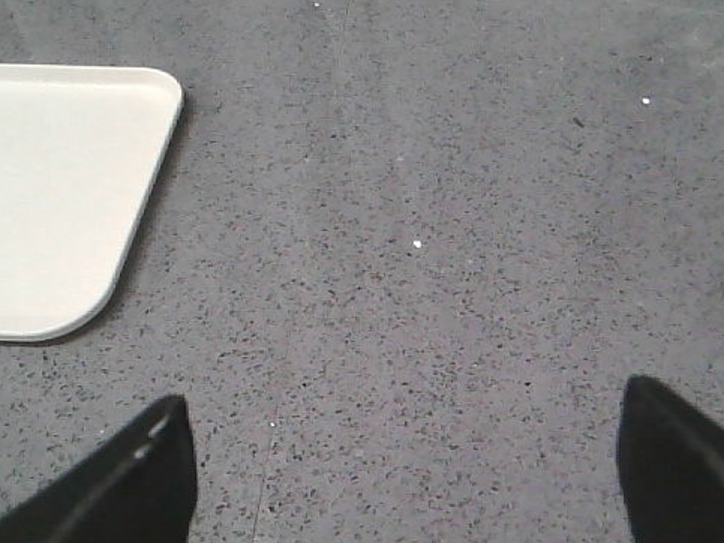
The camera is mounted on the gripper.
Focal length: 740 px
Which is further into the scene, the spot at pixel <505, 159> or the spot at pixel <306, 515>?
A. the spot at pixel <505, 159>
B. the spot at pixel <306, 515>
A. the spot at pixel <505, 159>

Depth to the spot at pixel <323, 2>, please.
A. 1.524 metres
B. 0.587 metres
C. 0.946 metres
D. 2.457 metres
B. 0.587 metres

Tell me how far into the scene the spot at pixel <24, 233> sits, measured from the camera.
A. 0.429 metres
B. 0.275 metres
A. 0.429 metres

